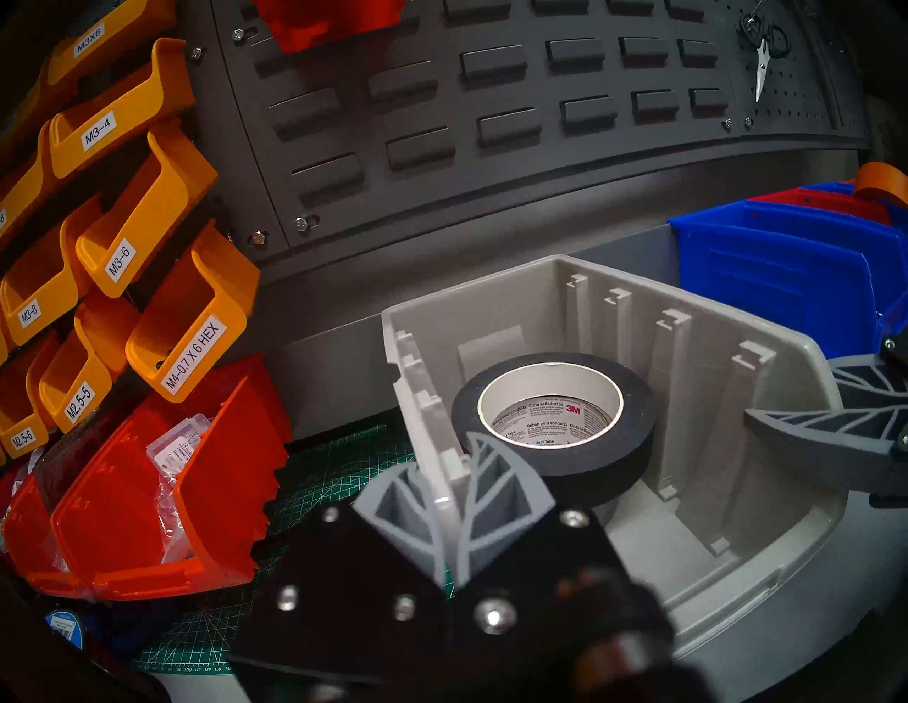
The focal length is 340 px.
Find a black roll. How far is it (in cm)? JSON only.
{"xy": [591, 472], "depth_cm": 14.2}
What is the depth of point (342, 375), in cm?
27.0
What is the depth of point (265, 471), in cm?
21.3
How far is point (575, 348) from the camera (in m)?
0.26
